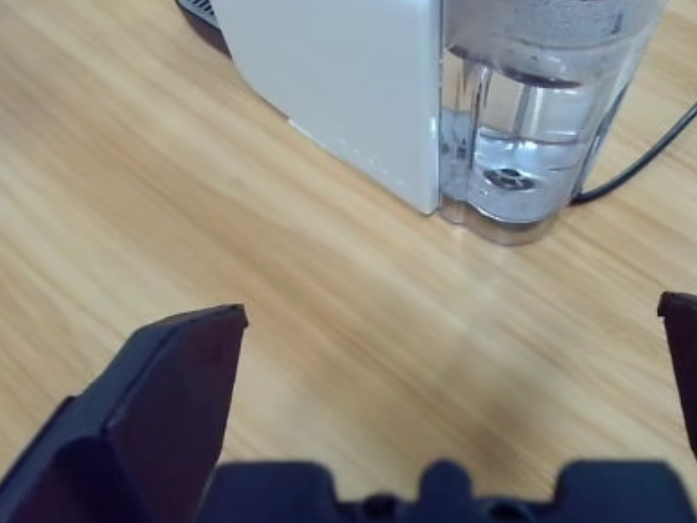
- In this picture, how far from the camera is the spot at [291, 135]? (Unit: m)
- Approx. 0.390 metres.
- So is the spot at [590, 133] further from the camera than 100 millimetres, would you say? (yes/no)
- Yes.
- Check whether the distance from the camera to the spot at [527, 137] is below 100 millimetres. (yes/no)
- No.
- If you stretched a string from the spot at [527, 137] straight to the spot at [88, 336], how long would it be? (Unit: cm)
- Approx. 26.5 centimetres.
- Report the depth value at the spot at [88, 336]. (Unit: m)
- Approx. 0.331 metres.
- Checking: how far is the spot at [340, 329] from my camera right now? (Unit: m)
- Approx. 0.312 metres.
